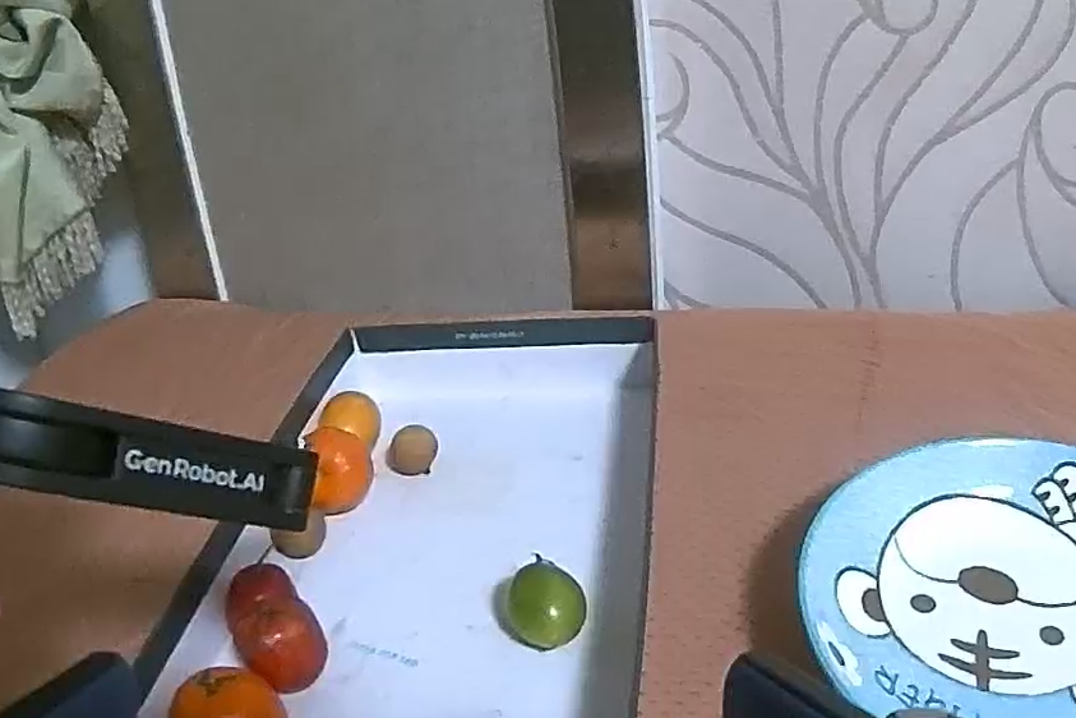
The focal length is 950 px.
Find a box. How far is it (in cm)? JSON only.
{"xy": [540, 414], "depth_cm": 49.7}
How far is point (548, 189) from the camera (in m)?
0.625
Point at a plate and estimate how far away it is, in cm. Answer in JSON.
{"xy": [1023, 588], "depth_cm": 32.8}
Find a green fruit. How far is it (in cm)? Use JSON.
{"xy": [546, 604], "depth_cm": 34.4}
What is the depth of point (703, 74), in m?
0.603
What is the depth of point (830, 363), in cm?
50.6
